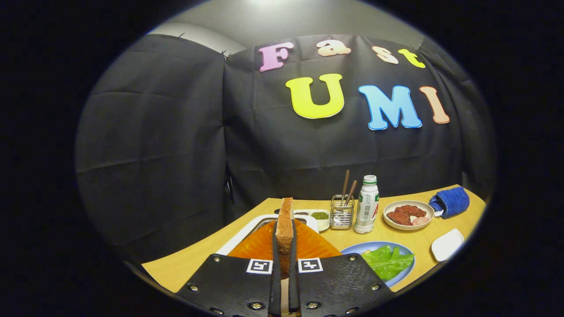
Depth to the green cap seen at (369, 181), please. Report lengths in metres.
0.321 metres.
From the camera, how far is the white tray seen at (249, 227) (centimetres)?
20.3 centimetres.
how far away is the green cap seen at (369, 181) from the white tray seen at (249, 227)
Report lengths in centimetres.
30.9 centimetres.
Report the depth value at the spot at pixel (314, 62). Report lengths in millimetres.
642 millimetres.
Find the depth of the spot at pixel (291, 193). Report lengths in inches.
28.9 inches.
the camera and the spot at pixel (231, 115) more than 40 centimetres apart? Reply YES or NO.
YES.
